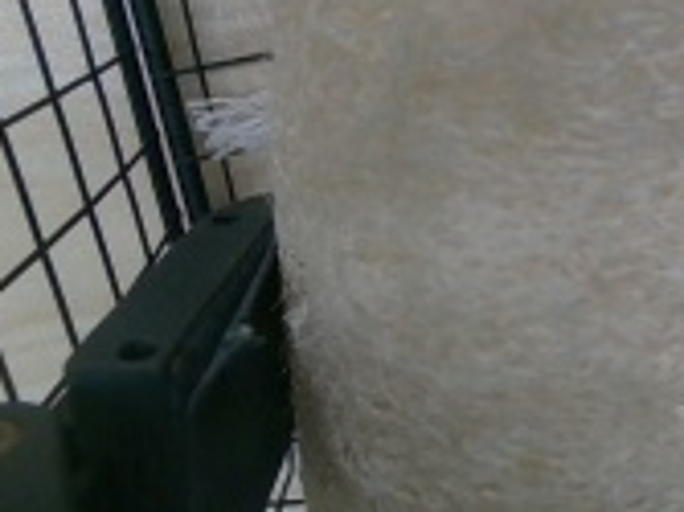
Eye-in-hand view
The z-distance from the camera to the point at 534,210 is 2.6 inches.
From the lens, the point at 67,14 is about 5.5 inches away.
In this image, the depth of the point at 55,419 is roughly 2.8 inches.
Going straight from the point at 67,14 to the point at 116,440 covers 3.4 inches.
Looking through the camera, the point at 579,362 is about 2.6 inches away.
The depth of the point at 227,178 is 5.8 inches.
